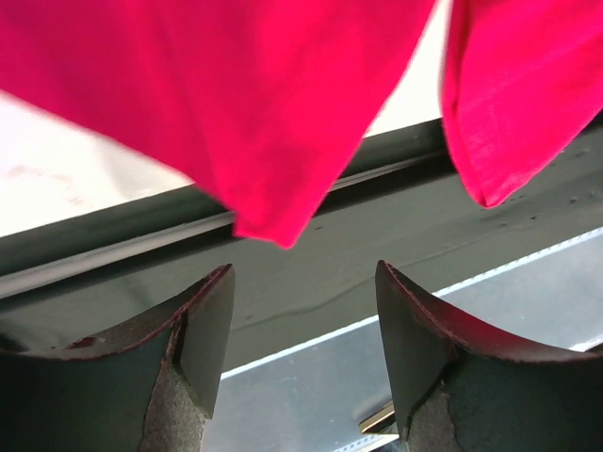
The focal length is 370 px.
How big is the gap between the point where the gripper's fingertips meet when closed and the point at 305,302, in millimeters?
79

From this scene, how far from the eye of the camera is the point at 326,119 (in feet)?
0.434

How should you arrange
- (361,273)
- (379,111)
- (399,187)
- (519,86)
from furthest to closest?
(361,273)
(399,187)
(519,86)
(379,111)

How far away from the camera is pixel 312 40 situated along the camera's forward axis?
113mm

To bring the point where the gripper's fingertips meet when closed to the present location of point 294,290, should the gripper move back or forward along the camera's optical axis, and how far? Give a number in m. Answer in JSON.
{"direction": "forward", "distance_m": 0.063}

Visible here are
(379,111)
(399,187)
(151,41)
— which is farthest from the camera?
(399,187)

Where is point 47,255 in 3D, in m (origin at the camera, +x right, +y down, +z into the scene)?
(-0.102, 0.011, 0.144)

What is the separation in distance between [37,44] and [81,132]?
0.027 meters

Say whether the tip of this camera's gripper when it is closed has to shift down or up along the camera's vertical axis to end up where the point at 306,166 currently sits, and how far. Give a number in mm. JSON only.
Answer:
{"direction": "up", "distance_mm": 43}

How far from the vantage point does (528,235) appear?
0.274 m

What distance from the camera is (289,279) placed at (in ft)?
0.669

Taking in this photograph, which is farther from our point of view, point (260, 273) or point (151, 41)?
point (260, 273)

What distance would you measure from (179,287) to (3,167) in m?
0.087

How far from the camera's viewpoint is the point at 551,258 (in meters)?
0.322

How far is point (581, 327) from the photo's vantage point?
527mm

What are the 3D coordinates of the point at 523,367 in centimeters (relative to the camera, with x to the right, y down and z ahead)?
(2.9, 1.8, 4.8)

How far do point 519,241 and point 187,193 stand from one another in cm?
24.4

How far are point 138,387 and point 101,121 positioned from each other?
8.6cm

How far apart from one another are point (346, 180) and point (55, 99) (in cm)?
11.8

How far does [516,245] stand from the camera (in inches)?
10.96

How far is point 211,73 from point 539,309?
42.9 centimetres

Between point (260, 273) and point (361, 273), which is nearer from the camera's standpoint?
point (260, 273)

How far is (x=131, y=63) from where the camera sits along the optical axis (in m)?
0.106

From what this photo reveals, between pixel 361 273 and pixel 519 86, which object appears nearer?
pixel 519 86

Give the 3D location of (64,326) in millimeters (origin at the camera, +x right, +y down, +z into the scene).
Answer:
(-111, 45, 168)

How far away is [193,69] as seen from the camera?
11.3 centimetres

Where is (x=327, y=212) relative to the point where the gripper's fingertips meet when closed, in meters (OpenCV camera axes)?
(0.012, -0.026, 0.033)
